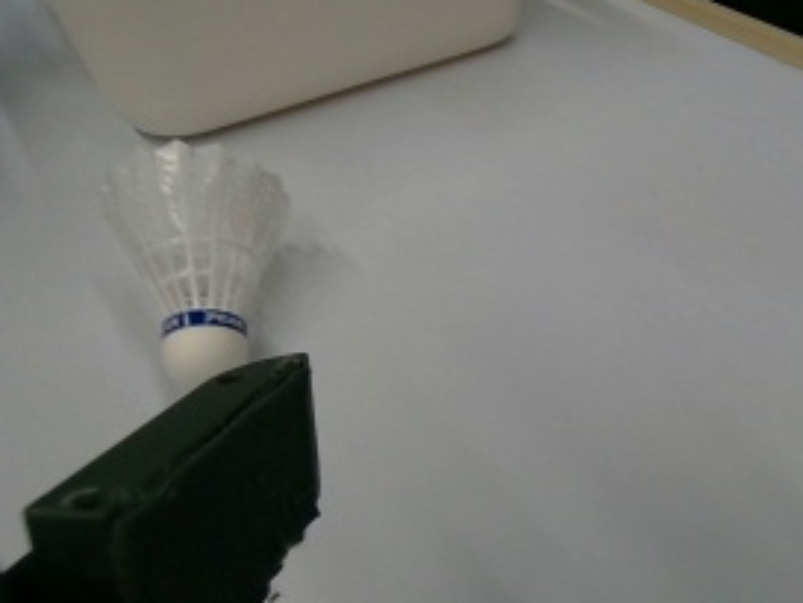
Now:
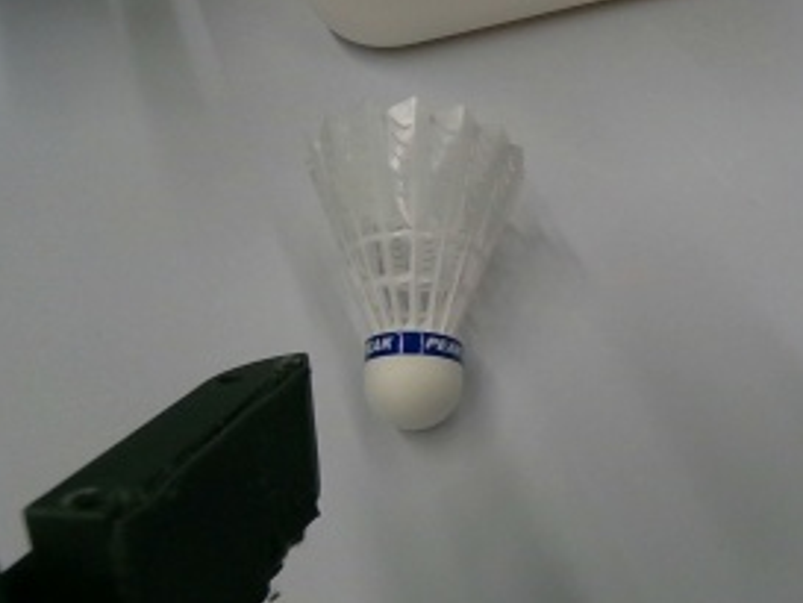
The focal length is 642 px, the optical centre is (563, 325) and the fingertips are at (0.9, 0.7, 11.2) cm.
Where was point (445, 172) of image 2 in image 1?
[210, 192]
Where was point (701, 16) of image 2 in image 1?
[454, 85]
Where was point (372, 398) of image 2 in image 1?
[167, 366]
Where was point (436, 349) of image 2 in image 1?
[217, 321]
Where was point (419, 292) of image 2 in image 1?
[198, 281]
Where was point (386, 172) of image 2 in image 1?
[160, 195]
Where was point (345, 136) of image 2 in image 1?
[124, 175]
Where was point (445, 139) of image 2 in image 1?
[207, 169]
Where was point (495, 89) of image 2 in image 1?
[280, 155]
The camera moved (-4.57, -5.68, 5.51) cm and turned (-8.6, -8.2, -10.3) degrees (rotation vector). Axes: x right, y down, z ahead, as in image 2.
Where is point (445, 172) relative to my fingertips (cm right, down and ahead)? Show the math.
Same point in image 1: (210, 192)
Lens distortion: small
Without the rotation = (210, 192) rotated by (8.6, 8.2, 10.3) degrees = (344, 47)
Shift in y = 47 - 172 = -125 px
Pixels from centre = 47 - 325 = -278 px
Depth = (focal length * move down - pixels from centre * move ahead) / shift = (642 * (-5.68) - (-278) * 5.51) / (-125) = (-3646.56 - (-1531.78)) / (-125) = -2114.78 / (-125) = 16.9 cm
Right of the camera = (x - centre x) * depth / focal length = (445 - 563) * 16.9 / 642 = -3.1 cm
Down from the camera = (y - centre y) * depth / focal length = (172 - 325) * 16.9 / 642 = -4.0 cm
From the fingertips = (right, down, depth) - fingertips = (-3.1, -4.0, 16.9) - (0.9, 0.7, 11.2) = (-4.0, -4.7, 5.7) cm
Between the fingers? no
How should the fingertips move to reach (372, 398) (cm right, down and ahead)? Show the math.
Same point in image 1: (167, 366)
Lens distortion: small
Without the rotation = (167, 366) rotated by (8.6, 8.2, 10.3) degrees = (289, 211)
Shift in y = 211 - 398 = -187 px
Pixels from centre = 211 - 325 = -114 px
Depth = (focal length * move down - pixels from centre * move ahead) / shift = (642 * (-5.68) - (-114) * 5.51) / (-187) = (-3646.56 - (-628.14)) / (-187) = -3018.42 / (-187) = 16.1 cm
Right of the camera = (x - centre x) * depth / focal length = (372 - 563) * 16.1 / 642 = -4.8 cm
Down from the camera = (y - centre y) * depth / focal length = (398 - 325) * 16.1 / 642 = 1.8 cm
From the fingertips = (right, down, depth) - fingertips = (-4.8, 1.8, 16.1) - (0.9, 0.7, 11.2) = (-5.7, 1.1, 4.9) cm
Between the fingers? no
